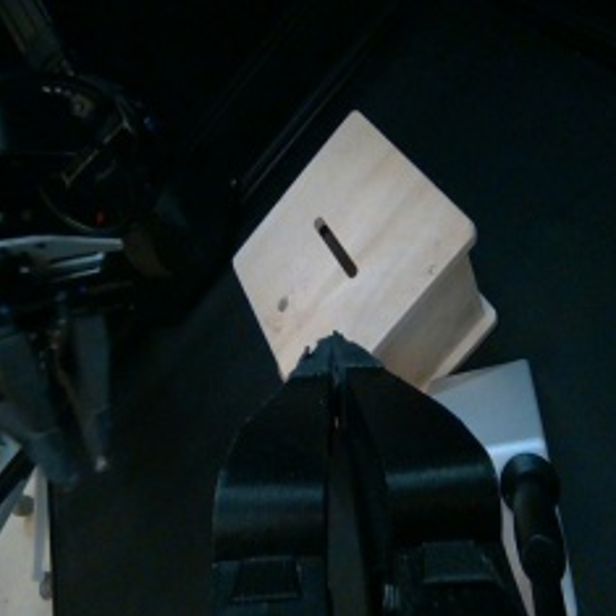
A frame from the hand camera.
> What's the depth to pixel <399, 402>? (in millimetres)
95
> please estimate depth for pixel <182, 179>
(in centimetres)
53
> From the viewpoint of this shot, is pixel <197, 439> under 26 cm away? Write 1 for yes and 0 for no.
0
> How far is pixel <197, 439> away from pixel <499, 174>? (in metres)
0.38
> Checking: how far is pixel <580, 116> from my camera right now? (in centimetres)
37
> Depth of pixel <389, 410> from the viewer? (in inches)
4
